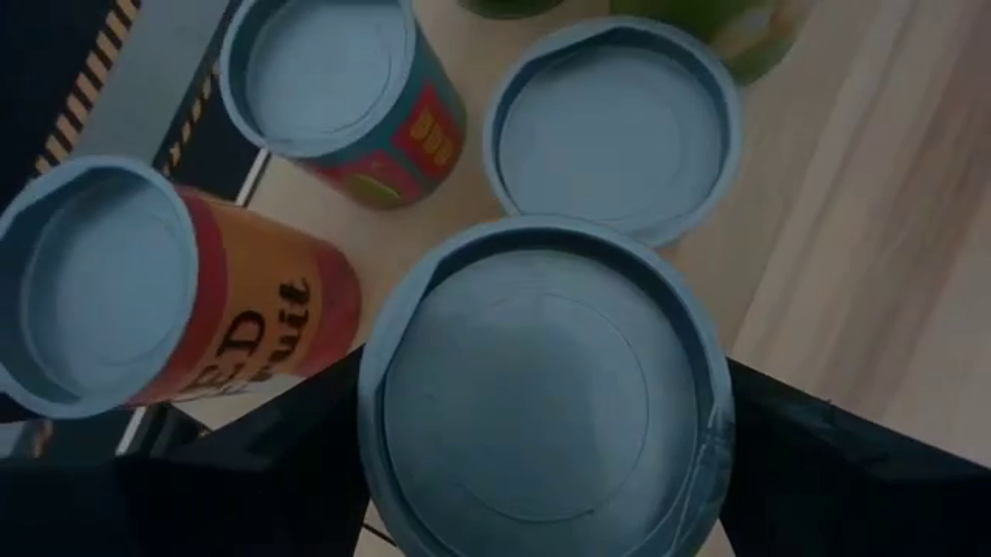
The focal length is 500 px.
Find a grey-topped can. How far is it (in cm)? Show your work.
Location: (613, 130)
Endpoints: (495, 98), (738, 152)
Size in pixels = sqrt((738 - 495)^2 + (152 - 98)^2) = 249 px
Physical size ≈ 6.2 cm
Distance = focal length * physical size / size in pixels = 500 * 6.2 / 249 = 12.4 cm
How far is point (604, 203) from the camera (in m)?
0.127
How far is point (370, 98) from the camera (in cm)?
14.3
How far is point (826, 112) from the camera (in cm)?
17.1
